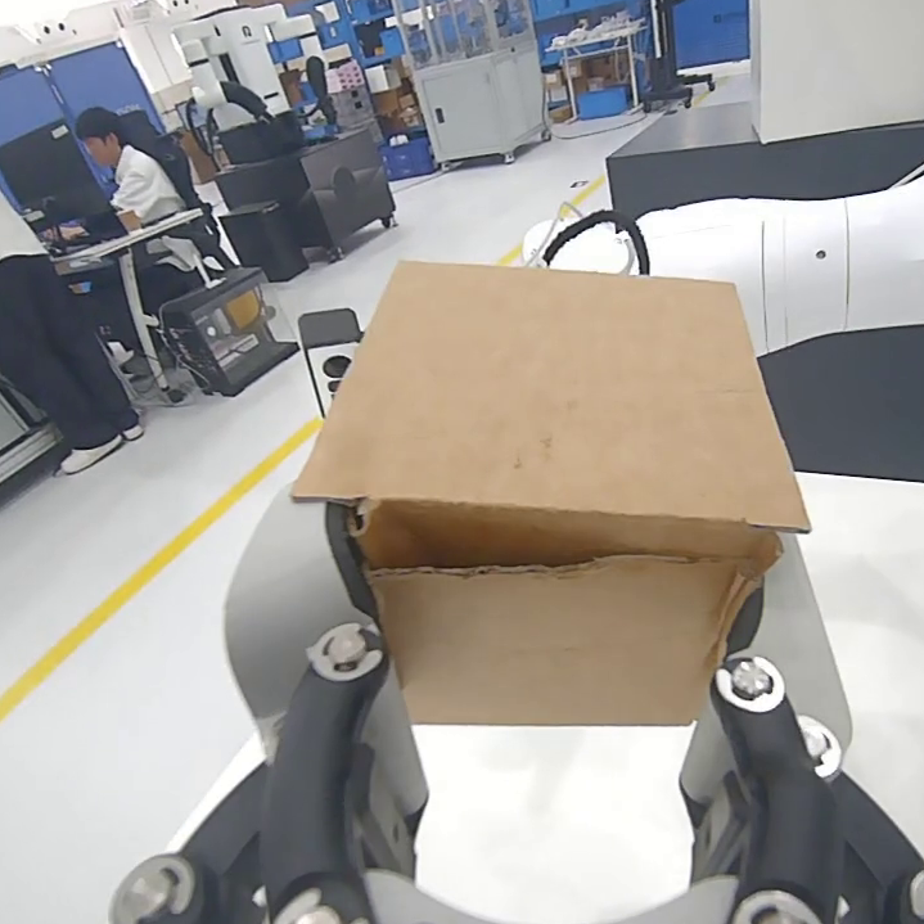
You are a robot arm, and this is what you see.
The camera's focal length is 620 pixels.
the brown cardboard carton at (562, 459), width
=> That'd be about 8.3 cm.
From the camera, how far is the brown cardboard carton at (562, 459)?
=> 10.5 cm from the camera.
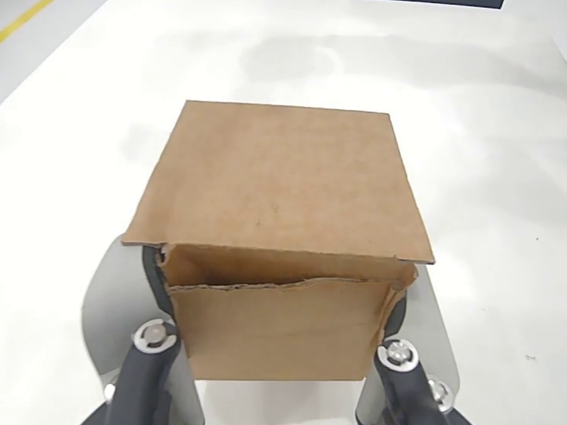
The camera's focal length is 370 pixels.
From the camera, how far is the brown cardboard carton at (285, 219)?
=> 10.3 cm from the camera.
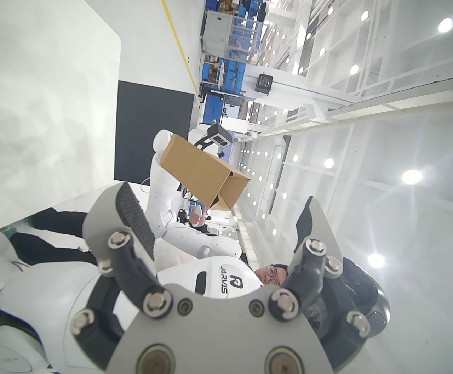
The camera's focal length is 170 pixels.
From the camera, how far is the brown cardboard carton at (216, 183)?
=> 29.9 cm from the camera.
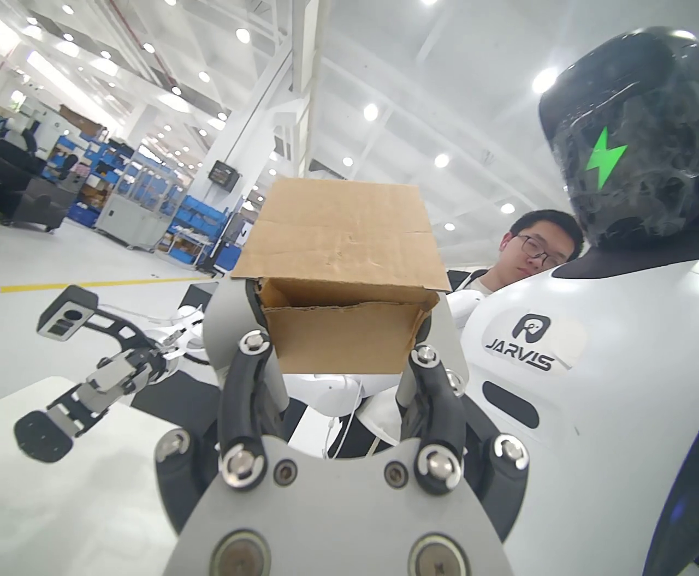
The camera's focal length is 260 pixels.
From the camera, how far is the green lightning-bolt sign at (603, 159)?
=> 25.2 cm from the camera.
